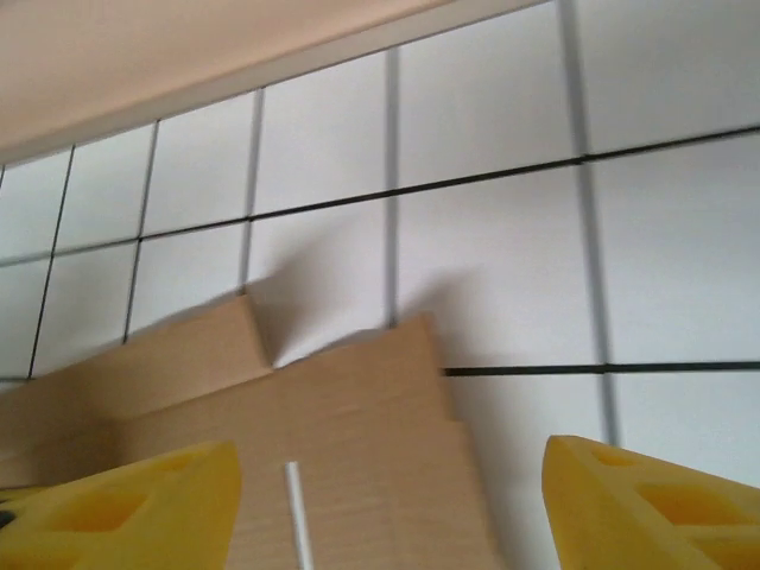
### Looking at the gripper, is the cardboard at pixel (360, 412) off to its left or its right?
left

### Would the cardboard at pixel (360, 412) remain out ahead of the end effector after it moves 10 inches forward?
no

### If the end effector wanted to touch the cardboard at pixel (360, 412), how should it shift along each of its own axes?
left by 0.5 inches / down by 3.6 inches / forward by 4.7 inches

